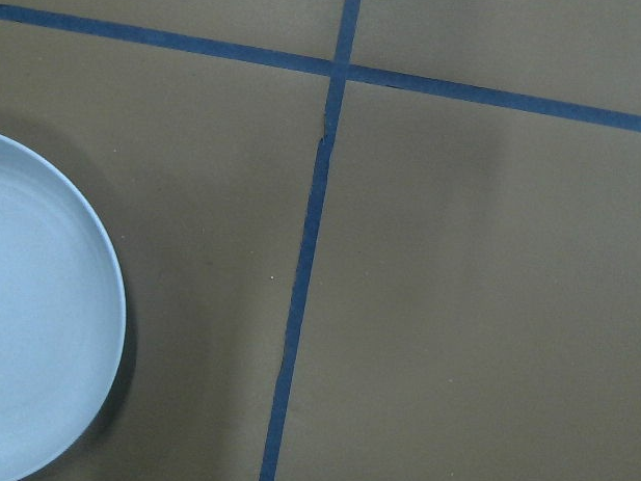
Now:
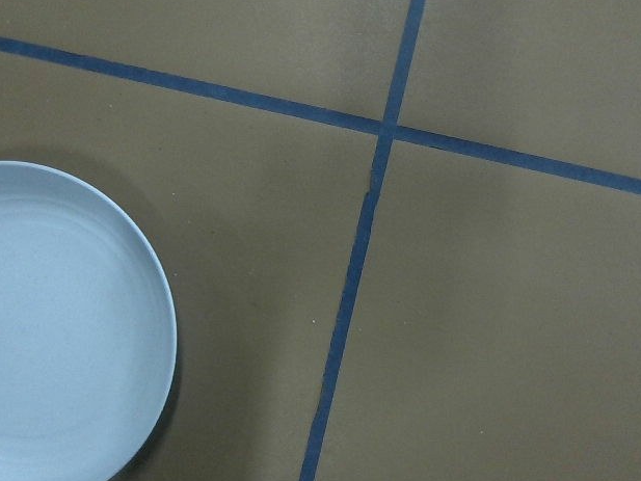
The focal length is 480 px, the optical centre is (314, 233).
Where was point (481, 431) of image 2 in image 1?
[451, 380]
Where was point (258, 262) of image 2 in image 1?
[209, 218]
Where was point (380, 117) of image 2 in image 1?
[331, 57]
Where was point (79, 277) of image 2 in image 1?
[20, 245]
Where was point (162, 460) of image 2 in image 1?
[124, 429]
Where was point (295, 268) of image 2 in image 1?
[249, 223]
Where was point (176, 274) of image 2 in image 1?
[123, 236]
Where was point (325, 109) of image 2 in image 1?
[272, 51]
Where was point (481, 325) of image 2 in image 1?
[447, 272]
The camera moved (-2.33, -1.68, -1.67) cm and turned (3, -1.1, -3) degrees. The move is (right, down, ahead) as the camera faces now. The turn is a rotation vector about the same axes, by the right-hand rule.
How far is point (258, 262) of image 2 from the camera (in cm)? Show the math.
In image 1: (209, 218)
Lens distortion: small
With the camera's turn undone = (209, 218) rotated by (-3, 1.1, 3) degrees = (219, 238)
Parallax in x = 219 - 258 = -39 px
Pixels from centre = 219 - 314 = -95 px
Depth = (focal length * move right - pixels from centre * move ahead) / parallax = (480 * (-2.33) - (-95) * (-1.67)) / (-39) = (-1118.4 - 158.65) / (-39) = -1277.05 / (-39) = 32.7 cm
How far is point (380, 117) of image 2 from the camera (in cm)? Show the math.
In image 1: (331, 57)
Lens distortion: small
With the camera's turn undone = (331, 57) rotated by (-3, 1.1, 3) degrees = (348, 86)
Parallax in x = 348 - 380 = -32 px
Pixels from centre = 348 - 314 = 34 px
Depth = (focal length * move right - pixels from centre * move ahead) / parallax = (480 * (-2.33) - 34 * (-1.67)) / (-32) = (-1118.4 - (-56.78)) / (-32) = -1061.62 / (-32) = 33.2 cm
